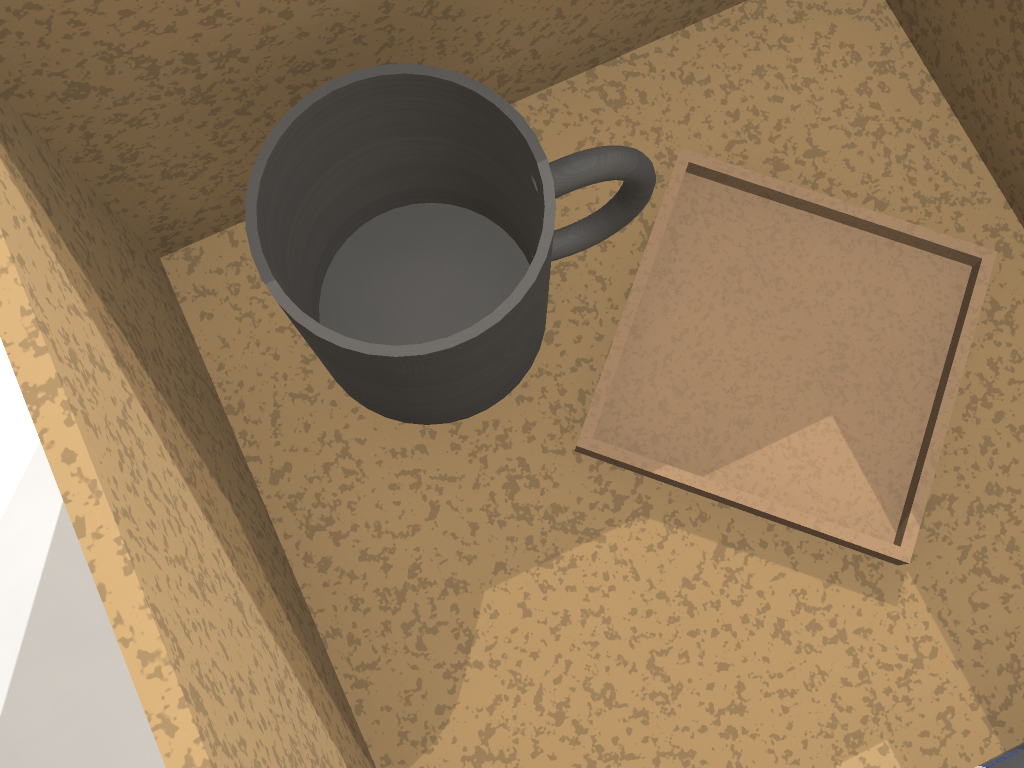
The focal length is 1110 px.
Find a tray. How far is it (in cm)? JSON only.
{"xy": [790, 356], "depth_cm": 38.6}
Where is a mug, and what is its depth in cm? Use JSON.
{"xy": [422, 235], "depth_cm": 39.5}
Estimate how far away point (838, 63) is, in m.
0.41
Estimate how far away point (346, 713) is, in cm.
35.3
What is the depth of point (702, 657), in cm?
36.7
